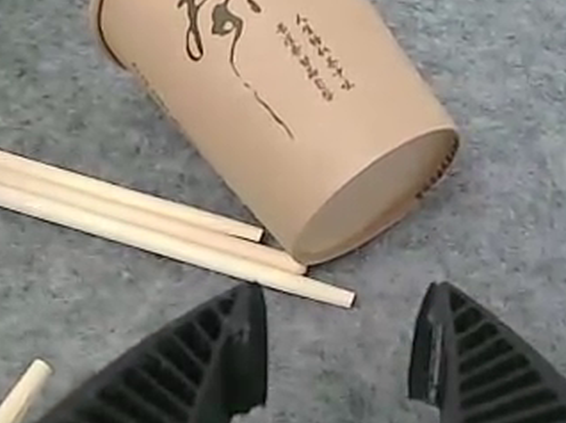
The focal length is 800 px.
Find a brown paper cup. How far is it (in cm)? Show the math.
Position in the image: (226, 0)
Edge pixels: (181, 126), (367, 2)
Span in pixels = √((367 - 181)² + (126 - 2)²) = 224 px
Physical span ≈ 5.9 cm
Distance = focal length · physical span / span in pixels = 800 · 5.9 / 224 = 21.1 cm
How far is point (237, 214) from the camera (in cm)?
22.9
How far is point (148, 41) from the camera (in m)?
0.206
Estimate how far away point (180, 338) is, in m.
0.117
